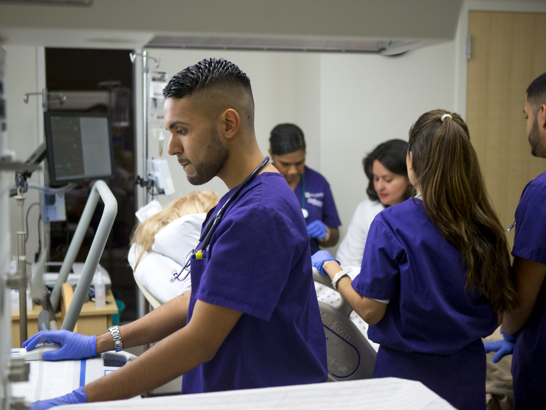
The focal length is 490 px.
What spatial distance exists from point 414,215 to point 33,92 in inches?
110

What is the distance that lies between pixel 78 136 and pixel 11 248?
702 mm

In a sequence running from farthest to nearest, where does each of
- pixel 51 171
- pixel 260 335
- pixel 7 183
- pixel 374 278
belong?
pixel 51 171 → pixel 374 278 → pixel 260 335 → pixel 7 183

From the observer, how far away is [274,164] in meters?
3.27

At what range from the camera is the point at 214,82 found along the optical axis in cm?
112

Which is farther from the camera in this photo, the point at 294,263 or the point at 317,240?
the point at 317,240

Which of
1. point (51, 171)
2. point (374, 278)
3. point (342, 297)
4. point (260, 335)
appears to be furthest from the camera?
point (51, 171)

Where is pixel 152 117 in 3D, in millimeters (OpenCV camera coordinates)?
(-667, -482, 2715)

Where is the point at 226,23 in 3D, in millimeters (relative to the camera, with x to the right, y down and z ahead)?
(-62, -241, 654)

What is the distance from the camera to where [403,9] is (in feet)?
2.33

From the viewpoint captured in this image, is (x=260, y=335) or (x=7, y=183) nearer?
(x=7, y=183)

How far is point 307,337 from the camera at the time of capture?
1132 mm

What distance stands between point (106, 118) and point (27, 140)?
95cm

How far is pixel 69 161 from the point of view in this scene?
244 cm

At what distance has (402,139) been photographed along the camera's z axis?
131 inches

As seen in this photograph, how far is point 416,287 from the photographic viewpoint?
137 cm

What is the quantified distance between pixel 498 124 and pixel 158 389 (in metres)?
2.60

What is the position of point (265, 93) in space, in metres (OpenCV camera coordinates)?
(-0.05, -0.87, 3.81)

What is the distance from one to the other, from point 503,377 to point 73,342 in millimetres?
1702

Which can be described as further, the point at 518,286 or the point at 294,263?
the point at 518,286

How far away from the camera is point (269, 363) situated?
41.1 inches

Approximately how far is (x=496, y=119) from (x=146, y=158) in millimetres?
2156

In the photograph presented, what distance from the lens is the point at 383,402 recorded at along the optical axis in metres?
0.78
